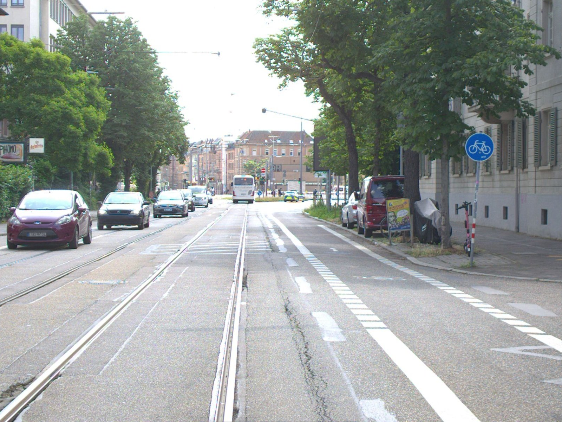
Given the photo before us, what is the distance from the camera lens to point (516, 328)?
13.5 meters

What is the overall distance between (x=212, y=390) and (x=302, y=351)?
2.35 meters

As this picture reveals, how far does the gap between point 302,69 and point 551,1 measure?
49.3 feet

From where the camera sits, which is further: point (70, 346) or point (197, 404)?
point (70, 346)

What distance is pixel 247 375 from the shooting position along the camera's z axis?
32.3ft

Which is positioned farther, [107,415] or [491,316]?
[491,316]

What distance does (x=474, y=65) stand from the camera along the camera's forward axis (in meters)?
27.8

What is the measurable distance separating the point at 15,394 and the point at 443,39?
22448mm

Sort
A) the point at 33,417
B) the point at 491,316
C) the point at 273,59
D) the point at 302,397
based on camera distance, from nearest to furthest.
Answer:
the point at 33,417, the point at 302,397, the point at 491,316, the point at 273,59

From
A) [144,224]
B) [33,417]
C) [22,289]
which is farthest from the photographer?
[144,224]

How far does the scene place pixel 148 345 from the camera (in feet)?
38.2

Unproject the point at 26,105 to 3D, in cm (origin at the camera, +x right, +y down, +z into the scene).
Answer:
(-1448, -595, 6828)

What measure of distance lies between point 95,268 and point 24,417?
14715mm

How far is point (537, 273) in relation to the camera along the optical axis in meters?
24.1

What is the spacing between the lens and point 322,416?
810 cm

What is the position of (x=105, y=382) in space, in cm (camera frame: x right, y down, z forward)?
(-137, 133, 939)

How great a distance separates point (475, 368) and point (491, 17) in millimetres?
18664

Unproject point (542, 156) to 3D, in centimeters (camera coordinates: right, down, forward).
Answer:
(815, -170, 3763)

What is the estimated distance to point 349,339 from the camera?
12.4 meters

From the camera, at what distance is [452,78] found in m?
28.1

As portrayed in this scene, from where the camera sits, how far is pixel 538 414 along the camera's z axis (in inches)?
327

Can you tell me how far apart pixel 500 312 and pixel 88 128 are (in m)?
53.7

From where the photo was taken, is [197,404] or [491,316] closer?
[197,404]
